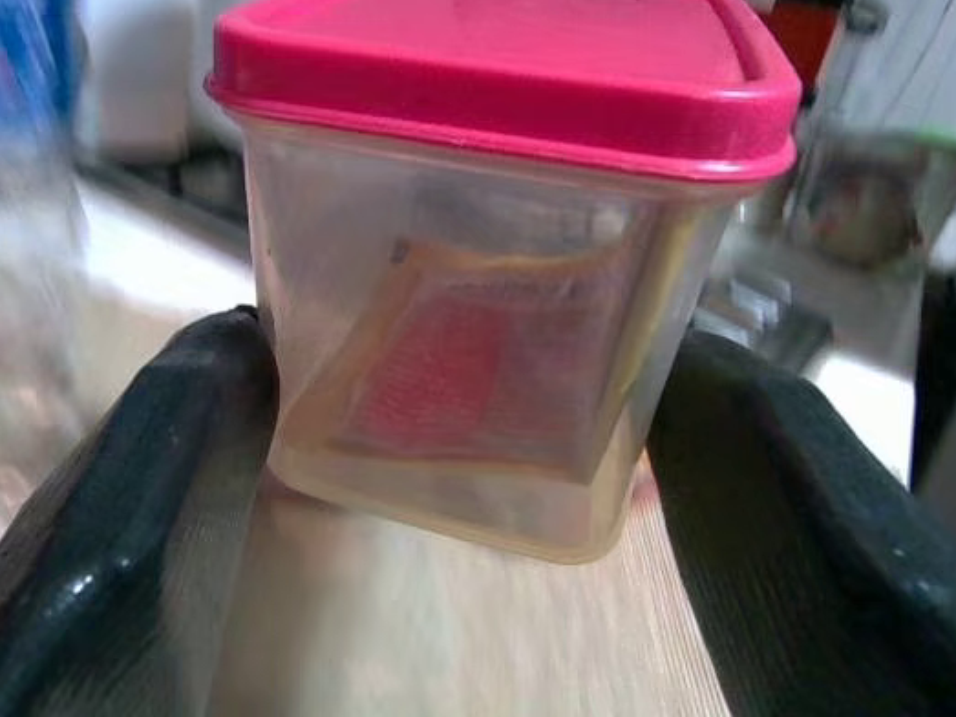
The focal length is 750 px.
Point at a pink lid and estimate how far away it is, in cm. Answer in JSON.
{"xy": [626, 48], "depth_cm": 8.2}
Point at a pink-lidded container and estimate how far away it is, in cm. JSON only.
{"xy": [503, 150], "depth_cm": 7.1}
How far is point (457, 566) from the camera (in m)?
0.201
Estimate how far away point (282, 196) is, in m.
0.087
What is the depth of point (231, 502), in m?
0.080
